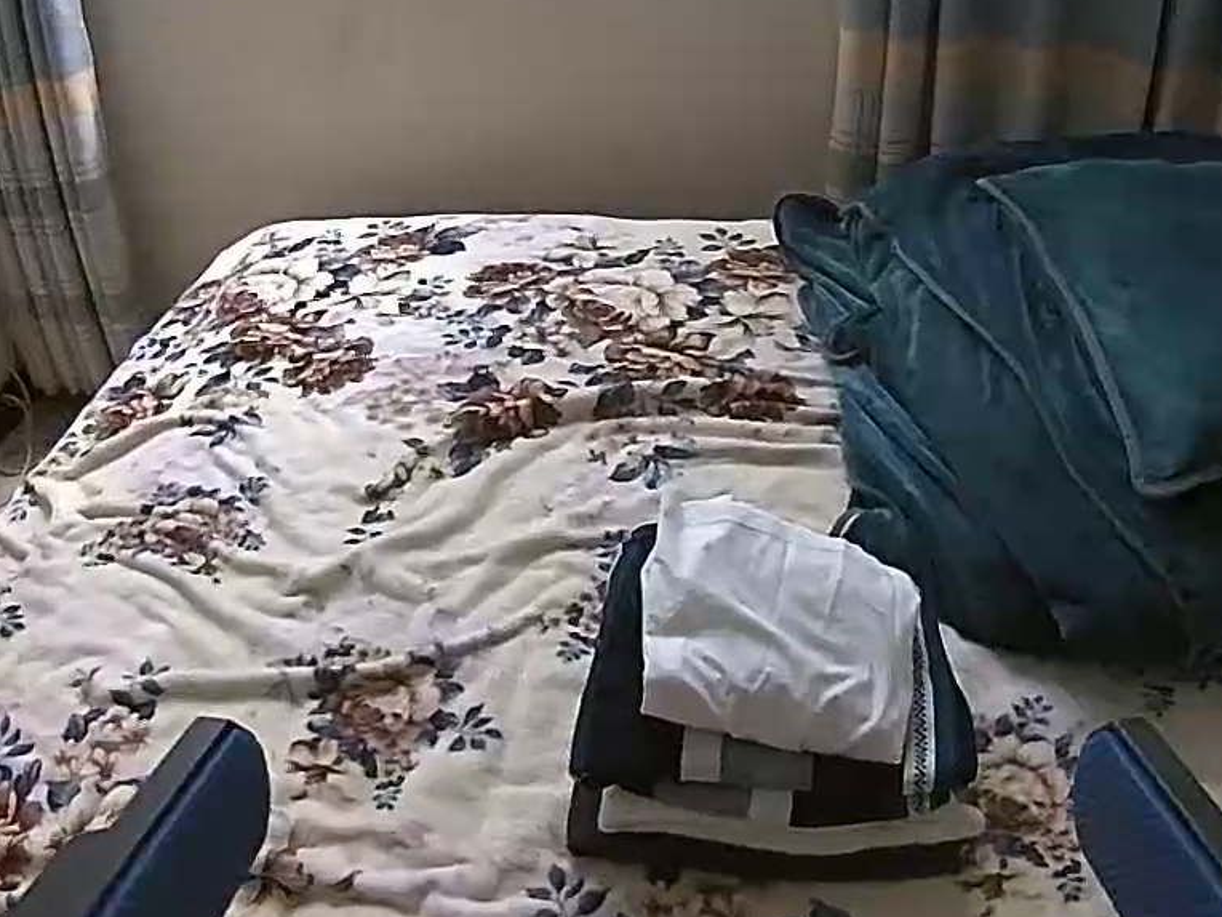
Question: With an aperture of 9.5cm, is the gripper too narrow for the white garment at x=778, y=637? True or false?
Answer: True.

Question: State whether the white garment at x=778, y=637 lies to the right or left of the dark teal garment at x=998, y=485 as seen in the image.
Answer: Left.

Question: Compared with the dark teal garment at x=998, y=485, is the white garment at x=778, y=637 down or up in the picture?
Answer: Down.

